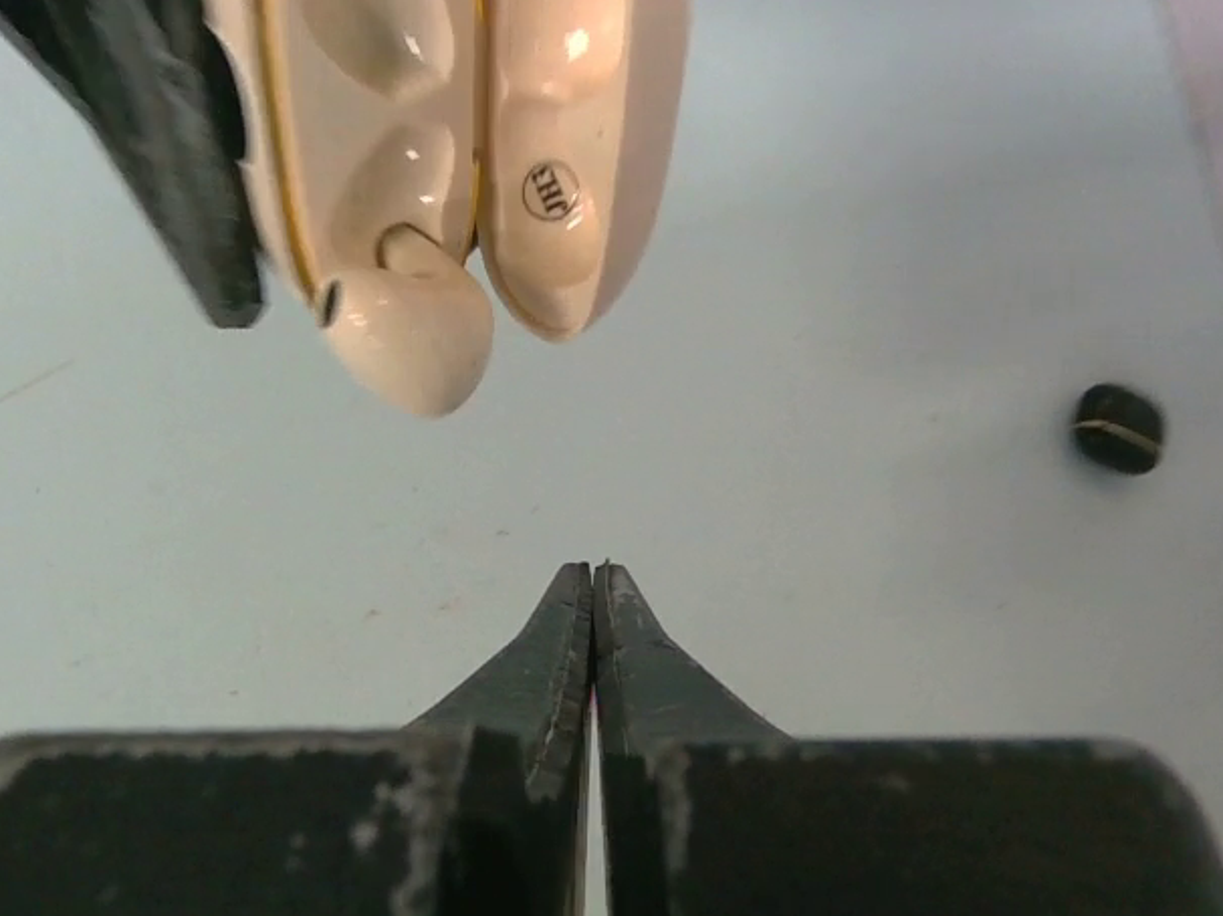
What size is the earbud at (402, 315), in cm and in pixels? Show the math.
True size ≈ 1.6 cm
Edge pixels: (366, 269), (468, 397)
Apparent size = √((468 − 366)² + (397 − 269)²) = 164 px
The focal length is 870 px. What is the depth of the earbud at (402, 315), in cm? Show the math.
Distance = focal length × true size ÷ apparent size = 870 × 1.6 ÷ 164 = 8.5 cm
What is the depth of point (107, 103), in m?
0.09
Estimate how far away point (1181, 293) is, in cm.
51.6
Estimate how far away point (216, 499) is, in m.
0.34
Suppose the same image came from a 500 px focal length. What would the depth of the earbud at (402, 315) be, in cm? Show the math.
Distance = focal length × true size ÷ apparent size = 500 × 1.6 ÷ 164 = 4.9 cm
